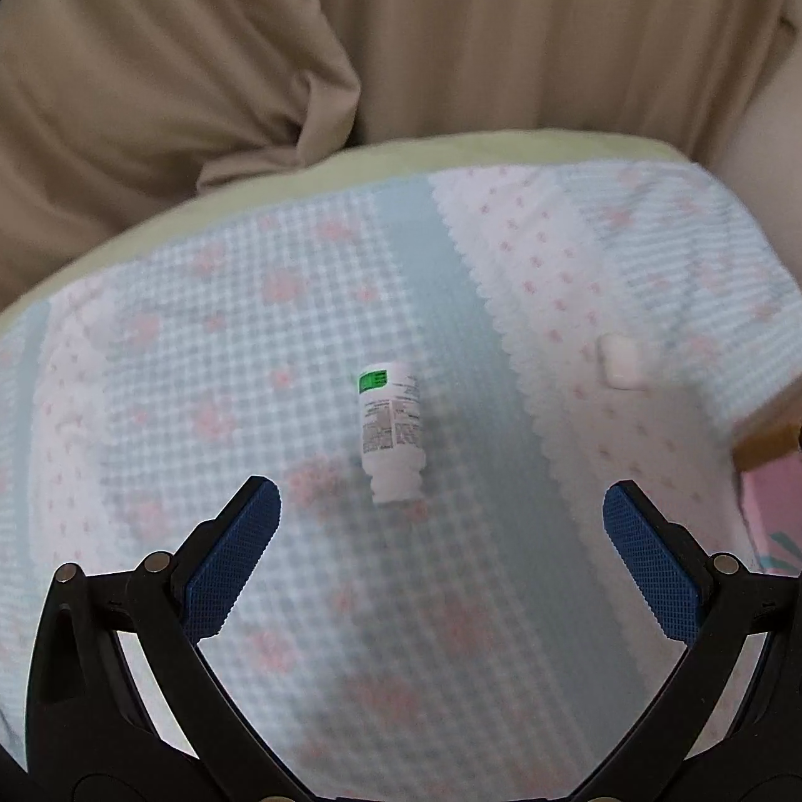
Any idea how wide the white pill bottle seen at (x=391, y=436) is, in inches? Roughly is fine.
Probably around 2 in.

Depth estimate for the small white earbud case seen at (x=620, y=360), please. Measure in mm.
I'd estimate 343 mm.

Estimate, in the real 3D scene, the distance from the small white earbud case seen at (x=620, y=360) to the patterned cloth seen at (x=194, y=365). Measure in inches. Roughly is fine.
I get 16 in.

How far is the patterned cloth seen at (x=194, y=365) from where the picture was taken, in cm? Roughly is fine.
Looks like 31 cm.

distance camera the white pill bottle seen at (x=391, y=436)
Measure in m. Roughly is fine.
It's 0.28 m away.

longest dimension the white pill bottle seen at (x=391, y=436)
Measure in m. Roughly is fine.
Probably 0.11 m.

